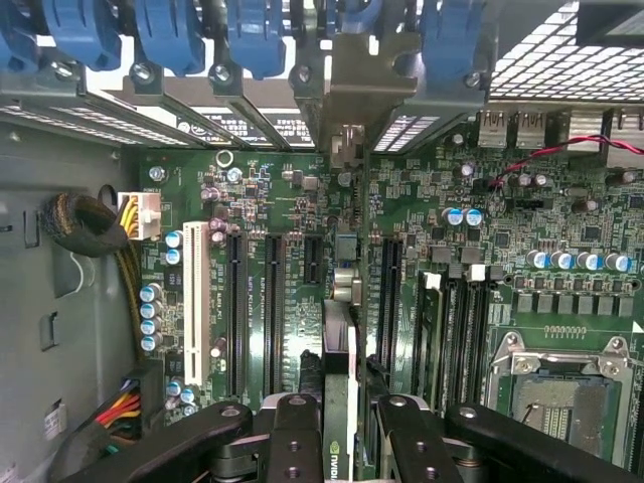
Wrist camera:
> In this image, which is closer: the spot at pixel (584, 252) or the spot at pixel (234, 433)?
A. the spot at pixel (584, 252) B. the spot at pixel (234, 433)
B
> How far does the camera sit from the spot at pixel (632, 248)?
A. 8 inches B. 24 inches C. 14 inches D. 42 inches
A
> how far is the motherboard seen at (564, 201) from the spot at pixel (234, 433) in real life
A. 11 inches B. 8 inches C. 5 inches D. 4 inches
B
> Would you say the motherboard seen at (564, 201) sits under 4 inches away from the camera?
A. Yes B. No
B
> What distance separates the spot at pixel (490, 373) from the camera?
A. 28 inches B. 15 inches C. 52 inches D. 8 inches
D
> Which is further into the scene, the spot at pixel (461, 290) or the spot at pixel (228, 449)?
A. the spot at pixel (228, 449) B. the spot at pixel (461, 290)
B
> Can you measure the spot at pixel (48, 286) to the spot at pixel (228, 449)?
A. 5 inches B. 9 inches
A
